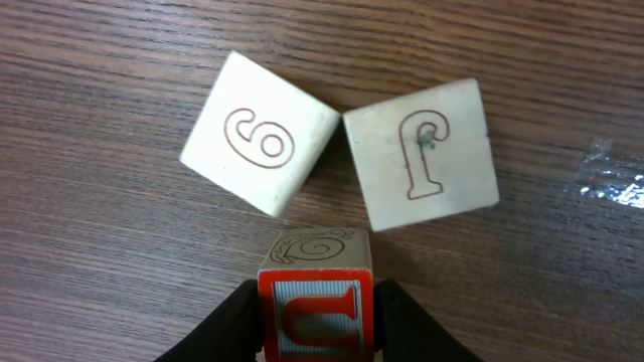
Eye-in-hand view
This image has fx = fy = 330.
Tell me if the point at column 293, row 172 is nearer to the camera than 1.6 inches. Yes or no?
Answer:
No
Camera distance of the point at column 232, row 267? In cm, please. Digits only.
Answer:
12
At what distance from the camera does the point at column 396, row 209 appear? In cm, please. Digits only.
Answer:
8
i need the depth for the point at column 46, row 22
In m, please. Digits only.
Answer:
0.11
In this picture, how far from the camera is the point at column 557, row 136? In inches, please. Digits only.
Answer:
4
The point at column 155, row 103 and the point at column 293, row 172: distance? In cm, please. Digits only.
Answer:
6
